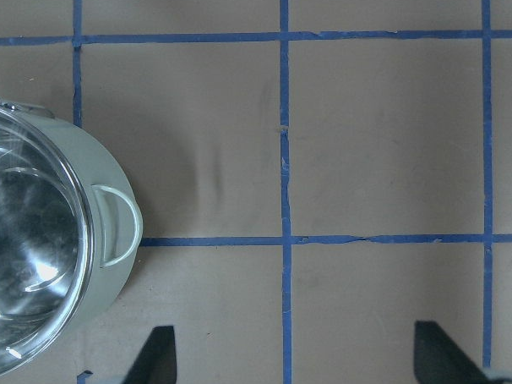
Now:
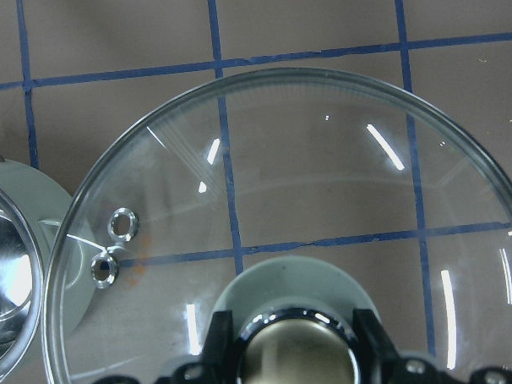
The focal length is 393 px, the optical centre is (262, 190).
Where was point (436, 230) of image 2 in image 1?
[504, 236]
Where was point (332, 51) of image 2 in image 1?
[409, 32]
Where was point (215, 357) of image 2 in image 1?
on the gripper
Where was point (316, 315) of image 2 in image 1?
moved
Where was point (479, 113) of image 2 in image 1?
out of view
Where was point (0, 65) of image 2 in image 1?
[50, 17]
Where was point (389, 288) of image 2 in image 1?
[446, 293]
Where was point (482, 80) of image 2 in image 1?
out of view
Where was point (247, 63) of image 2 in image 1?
[316, 37]
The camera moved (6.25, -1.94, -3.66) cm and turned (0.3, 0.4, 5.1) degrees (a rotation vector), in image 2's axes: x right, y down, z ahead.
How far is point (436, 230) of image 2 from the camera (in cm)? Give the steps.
In image 1: (504, 236)
Lens distortion: small
With the camera's turn undone = (504, 236) rotated by (-0.3, -0.4, -5.1) degrees = (504, 216)
Shift in x = 504 - 436 = 68 px
Pixels from centre = 504 - 262 = 242 px
Depth = (focal length × move right - pixels from centre × move ahead) / shift = (393 × 6.25 - 242 × (-3.66)) / 68 = (2456.25 - (-885.72)) / 68 = 3341.97 / 68 = 49.1 cm
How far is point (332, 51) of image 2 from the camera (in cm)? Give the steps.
In image 1: (409, 32)
Lens distortion: small
With the camera's turn undone = (409, 32) rotated by (-0.3, -0.4, -5.1) degrees = (391, 23)
Shift in x = 391 - 332 = 59 px
Pixels from centre = 391 - 262 = 129 px
Depth = (focal length × move right - pixels from centre × move ahead) / shift = (393 × 6.25 - 129 × (-3.66)) / 59 = (2456.25 - (-472.14)) / 59 = 2928.39 / 59 = 49.6 cm
